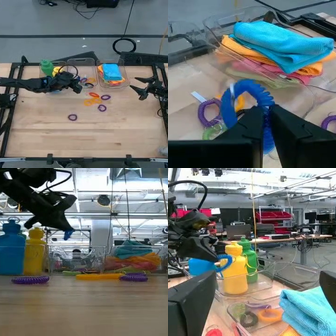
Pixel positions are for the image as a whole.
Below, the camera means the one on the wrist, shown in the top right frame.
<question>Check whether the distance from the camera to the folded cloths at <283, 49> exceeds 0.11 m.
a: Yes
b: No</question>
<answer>a</answer>
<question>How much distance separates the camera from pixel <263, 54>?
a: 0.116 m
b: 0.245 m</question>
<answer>b</answer>
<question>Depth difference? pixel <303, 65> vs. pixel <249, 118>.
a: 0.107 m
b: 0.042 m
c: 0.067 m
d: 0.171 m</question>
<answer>d</answer>
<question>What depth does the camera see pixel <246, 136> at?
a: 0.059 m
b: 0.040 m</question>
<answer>a</answer>
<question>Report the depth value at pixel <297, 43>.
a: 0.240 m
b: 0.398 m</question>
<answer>a</answer>
